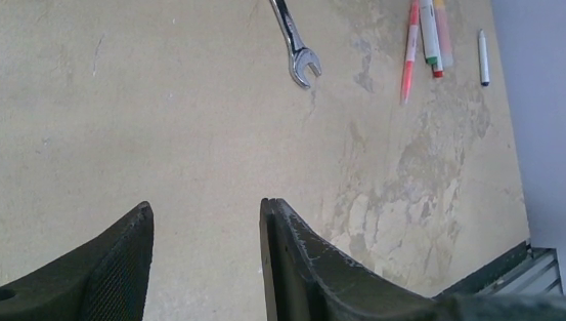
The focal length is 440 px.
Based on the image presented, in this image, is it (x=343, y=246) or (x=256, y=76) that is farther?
(x=343, y=246)

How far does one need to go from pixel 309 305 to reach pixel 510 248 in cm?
68.2

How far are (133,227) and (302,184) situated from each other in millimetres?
289

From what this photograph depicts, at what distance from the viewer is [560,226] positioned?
28.89 inches

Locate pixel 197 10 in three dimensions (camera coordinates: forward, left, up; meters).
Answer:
(0.329, 0.067, 0.116)

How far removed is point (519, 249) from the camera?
0.692 meters

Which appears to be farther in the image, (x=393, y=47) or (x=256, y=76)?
(x=393, y=47)

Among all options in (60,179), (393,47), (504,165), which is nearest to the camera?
(60,179)

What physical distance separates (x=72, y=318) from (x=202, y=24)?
29.8 centimetres

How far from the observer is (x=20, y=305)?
2.38 inches

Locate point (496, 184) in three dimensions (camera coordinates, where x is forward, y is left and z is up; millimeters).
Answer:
(655, -298, -32)

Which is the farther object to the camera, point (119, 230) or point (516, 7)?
point (516, 7)

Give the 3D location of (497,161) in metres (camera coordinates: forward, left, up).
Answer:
(0.664, -0.305, 0.000)

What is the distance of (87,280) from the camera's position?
78 millimetres

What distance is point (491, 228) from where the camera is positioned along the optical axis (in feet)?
2.075

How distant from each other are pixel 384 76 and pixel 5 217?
390mm

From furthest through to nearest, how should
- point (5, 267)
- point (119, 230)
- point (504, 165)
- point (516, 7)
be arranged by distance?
point (516, 7) > point (504, 165) > point (5, 267) > point (119, 230)

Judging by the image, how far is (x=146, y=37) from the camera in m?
0.299

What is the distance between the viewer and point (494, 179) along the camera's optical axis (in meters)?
0.653

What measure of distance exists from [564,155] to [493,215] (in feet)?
0.588

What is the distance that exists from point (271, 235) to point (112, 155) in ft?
0.624

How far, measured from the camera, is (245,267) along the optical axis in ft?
1.131

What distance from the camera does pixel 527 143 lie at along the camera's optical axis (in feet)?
2.452
